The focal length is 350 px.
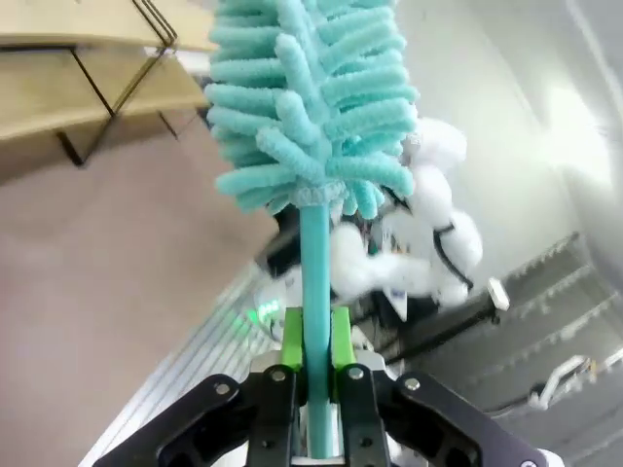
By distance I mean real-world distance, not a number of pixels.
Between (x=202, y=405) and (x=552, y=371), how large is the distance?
308.8 cm

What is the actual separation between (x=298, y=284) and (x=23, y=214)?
0.783m

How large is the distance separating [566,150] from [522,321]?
1650 mm

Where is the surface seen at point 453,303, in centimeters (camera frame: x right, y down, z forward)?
(41.6, 18.8, 98.0)

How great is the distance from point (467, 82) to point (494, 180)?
1036 millimetres

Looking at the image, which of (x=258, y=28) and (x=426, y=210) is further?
(x=426, y=210)

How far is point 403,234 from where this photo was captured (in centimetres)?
298.7

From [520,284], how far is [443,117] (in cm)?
193.9

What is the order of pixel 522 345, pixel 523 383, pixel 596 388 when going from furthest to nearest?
pixel 522 345
pixel 523 383
pixel 596 388

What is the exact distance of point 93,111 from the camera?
1.748ft

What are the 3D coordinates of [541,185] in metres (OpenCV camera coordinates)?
(2.396, -0.565, 3.133)

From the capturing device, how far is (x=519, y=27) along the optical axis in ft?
6.533

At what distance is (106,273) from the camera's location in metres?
0.594

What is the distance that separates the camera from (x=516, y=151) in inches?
121.42

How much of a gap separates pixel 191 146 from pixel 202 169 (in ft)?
0.301

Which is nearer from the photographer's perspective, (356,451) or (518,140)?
(356,451)

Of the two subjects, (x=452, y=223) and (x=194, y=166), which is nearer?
(x=452, y=223)

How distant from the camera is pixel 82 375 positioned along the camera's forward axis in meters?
0.454

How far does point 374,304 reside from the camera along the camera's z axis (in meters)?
2.672

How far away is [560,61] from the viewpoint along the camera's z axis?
1.759m

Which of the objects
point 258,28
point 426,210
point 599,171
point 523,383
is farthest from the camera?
point 523,383

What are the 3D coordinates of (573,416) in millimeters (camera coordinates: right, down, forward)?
(1859, 1263, 1785)

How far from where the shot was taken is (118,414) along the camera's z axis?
475mm
